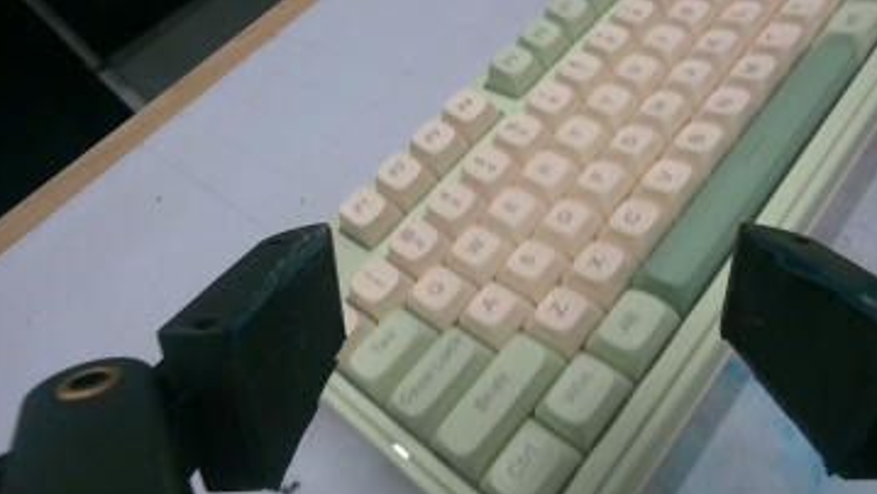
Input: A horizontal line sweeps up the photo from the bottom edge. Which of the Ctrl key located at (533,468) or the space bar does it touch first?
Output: the Ctrl key
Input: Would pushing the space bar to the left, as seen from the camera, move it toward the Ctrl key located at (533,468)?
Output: yes
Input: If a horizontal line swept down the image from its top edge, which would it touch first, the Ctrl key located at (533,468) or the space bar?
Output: the space bar
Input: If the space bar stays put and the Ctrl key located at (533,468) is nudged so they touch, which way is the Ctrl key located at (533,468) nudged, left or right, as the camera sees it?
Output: right
